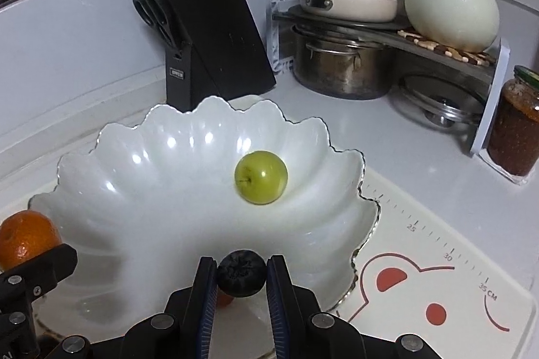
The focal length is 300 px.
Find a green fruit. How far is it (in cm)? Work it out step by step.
Location: (261, 172)
Edge pixels: (261, 150), (261, 204)
Apparent size = 204 − 150 = 54 px
Real size ≈ 4.8 cm
Depth = focal length × real size / apparent size = 300 × 4.8 / 54 = 26.7 cm
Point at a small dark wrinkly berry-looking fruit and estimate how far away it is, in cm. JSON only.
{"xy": [242, 271], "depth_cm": 11.1}
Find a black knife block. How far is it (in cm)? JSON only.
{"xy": [221, 59], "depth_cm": 39.7}
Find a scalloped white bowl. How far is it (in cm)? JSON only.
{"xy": [152, 202], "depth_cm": 29.6}
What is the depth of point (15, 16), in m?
0.275
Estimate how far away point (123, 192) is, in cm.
29.8
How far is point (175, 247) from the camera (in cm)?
25.3
